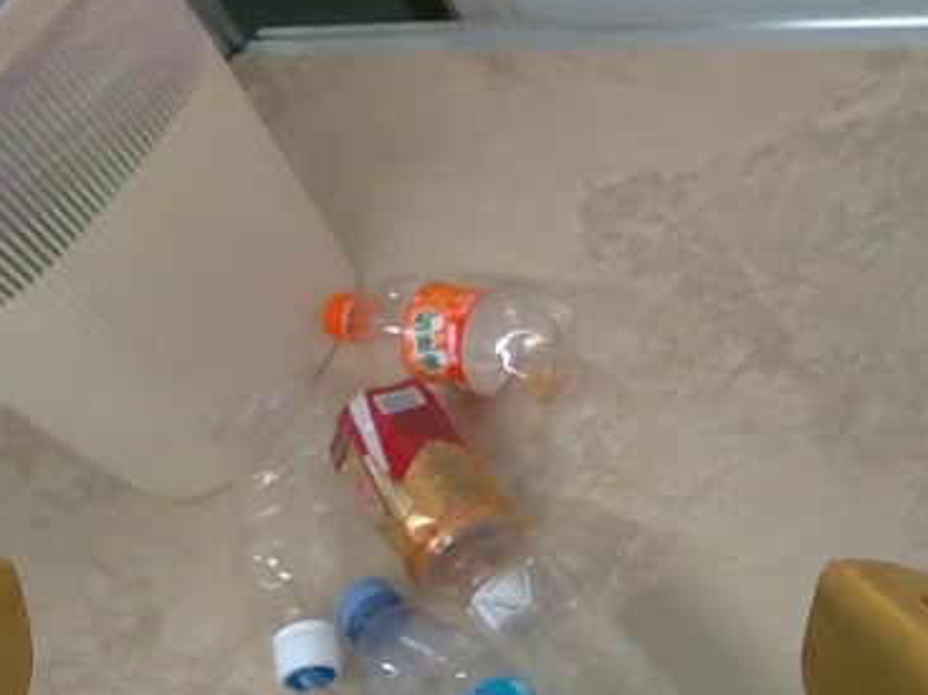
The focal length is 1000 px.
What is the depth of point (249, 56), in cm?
96.5
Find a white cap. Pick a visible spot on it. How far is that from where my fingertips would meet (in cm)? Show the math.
Where the fingertips would meet: pixel (416, 605), depth ≈ 9.4 cm
White cap: pixel (304, 645), depth ≈ 46.1 cm
Forward = object depth − fingertip depth = 46.1 − 9.4 = 36.7 cm
Right of the fingertips ≈ -4.9 cm
Down from the fingertips ≈ 15.1 cm
Straight-line distance = √(forward² + right² + down²) = √(36.7² + (-4.9)² + 15.1²) = 40.0 cm
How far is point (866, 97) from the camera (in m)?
0.58
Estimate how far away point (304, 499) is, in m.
0.52
